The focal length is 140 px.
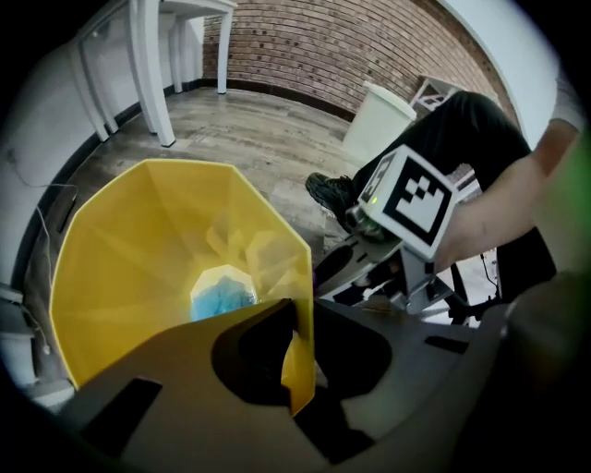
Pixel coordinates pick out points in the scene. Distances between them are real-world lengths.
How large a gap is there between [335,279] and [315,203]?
0.40 meters

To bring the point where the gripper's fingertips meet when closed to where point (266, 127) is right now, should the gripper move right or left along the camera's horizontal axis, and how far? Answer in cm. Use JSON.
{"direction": "left", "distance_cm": 16.9}

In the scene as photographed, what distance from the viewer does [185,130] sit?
19.68 inches

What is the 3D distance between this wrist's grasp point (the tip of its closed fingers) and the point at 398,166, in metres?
0.12

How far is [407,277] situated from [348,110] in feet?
4.87

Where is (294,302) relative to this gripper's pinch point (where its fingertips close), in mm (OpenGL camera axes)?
(-9, -2, 6)

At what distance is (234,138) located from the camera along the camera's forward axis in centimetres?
54.7

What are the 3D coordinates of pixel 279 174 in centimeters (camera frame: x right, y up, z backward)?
(-6.4, 22.9, -51.1)

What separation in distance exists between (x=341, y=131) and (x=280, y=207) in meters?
0.90

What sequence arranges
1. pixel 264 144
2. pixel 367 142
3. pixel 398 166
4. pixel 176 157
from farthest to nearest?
pixel 367 142, pixel 264 144, pixel 176 157, pixel 398 166

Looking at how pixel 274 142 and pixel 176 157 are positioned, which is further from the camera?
pixel 274 142

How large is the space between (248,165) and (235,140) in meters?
0.19

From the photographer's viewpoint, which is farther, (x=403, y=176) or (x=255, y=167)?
(x=255, y=167)

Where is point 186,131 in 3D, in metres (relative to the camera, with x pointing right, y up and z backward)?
(-0.548, 0.514, -0.499)

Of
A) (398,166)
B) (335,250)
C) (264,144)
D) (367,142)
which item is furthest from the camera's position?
(367,142)

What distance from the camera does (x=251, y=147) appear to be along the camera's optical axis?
54.3 centimetres

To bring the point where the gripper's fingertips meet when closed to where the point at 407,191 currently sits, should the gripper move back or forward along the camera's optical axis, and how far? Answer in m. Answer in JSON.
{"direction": "back", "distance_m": 0.028}

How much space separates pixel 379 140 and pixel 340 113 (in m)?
0.67

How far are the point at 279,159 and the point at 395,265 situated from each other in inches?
23.05

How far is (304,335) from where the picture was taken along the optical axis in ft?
0.30

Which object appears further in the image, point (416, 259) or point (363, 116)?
point (363, 116)

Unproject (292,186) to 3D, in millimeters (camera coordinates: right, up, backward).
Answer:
(-14, 176, -502)

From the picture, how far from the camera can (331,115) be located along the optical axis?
40.05 inches

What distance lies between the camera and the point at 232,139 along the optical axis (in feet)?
1.77

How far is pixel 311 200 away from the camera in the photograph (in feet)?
1.63

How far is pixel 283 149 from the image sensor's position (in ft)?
1.94

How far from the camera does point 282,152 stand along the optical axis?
0.58 metres
